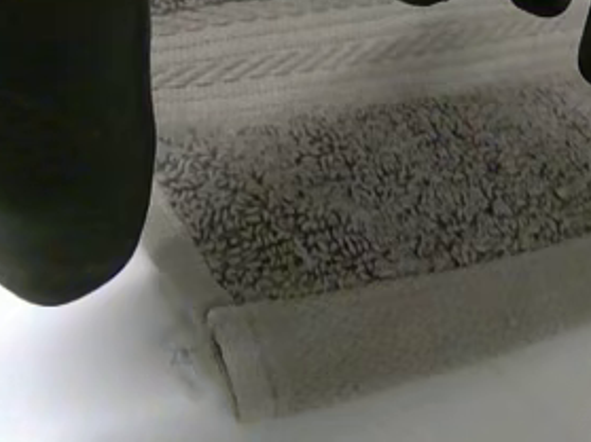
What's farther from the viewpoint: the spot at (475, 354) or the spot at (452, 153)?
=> The spot at (452, 153).
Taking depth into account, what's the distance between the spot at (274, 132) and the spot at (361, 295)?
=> 4.2 centimetres.
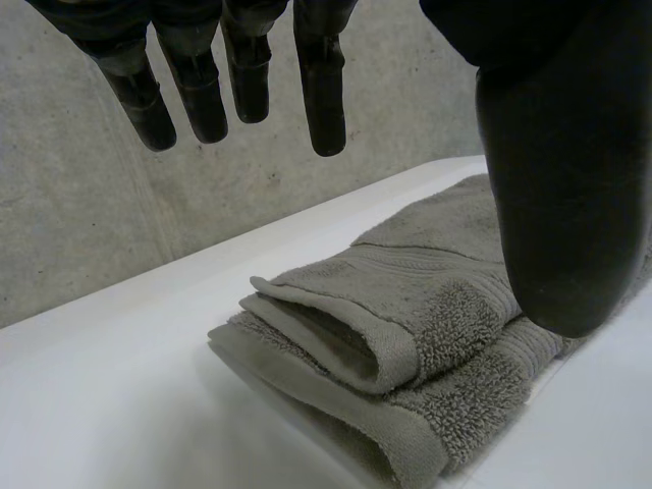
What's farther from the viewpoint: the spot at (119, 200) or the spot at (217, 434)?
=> The spot at (119, 200).
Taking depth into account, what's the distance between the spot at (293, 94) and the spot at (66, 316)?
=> 49.7 centimetres.
